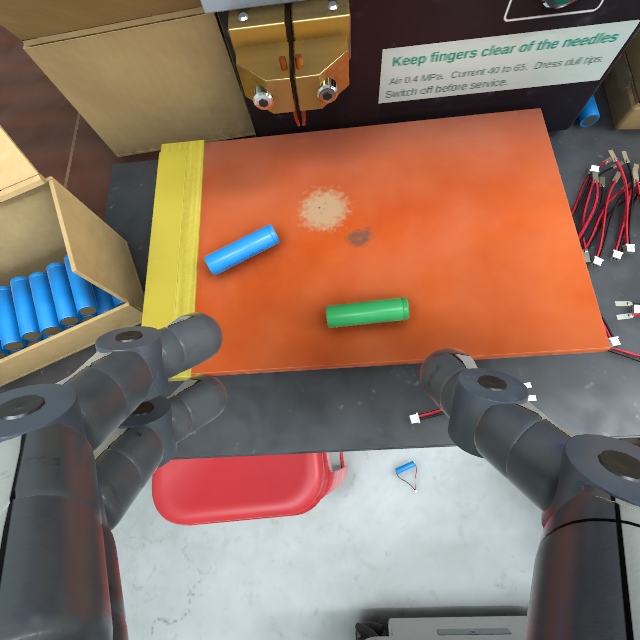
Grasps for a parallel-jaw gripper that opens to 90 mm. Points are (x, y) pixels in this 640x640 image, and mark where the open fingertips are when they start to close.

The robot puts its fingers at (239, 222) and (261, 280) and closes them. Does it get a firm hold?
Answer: Yes

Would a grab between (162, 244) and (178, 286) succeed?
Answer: No

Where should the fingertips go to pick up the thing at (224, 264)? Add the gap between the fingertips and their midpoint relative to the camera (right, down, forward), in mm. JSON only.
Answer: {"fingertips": [[234, 233], [255, 273]], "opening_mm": 35, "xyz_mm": [-51, -46, 253]}

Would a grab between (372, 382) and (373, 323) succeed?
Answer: No

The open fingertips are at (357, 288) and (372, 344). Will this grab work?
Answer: Yes

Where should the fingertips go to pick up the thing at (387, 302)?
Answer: [[363, 288], [369, 343]]

